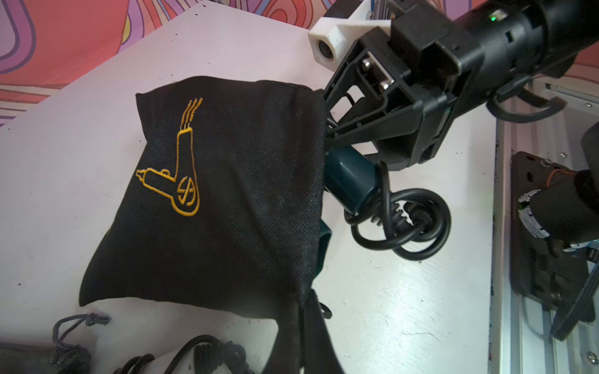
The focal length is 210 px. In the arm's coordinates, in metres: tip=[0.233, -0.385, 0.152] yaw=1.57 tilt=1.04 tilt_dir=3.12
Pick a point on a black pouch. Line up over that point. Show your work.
Black pouch: pixel (238, 187)
Going straight down, the gripper lands at: (296, 316)
Error right in the image ≈ -0.036 m
Error up in the image ≈ 0.054 m
Image right, in the arm's axes = (cos(yaw), sin(yaw)) = (cos(1.57), sin(1.57)) = (0.001, 1.000)
Image up, in the arm's axes = (-sin(yaw), cos(yaw)) = (-1.000, 0.001)
Move = error right × image right + error up × image up = -0.036 × (0.001, 1.000) + 0.054 × (-1.000, 0.001) = (-0.054, -0.036) m
Target = tip + move = (0.233, -0.385) + (-0.054, -0.036) = (0.179, -0.421) m
Distance to move = √((-0.054)² + (-0.036)²) = 0.065 m
Already lined up (within 0.02 m)? 0.065 ≥ 0.02, so no
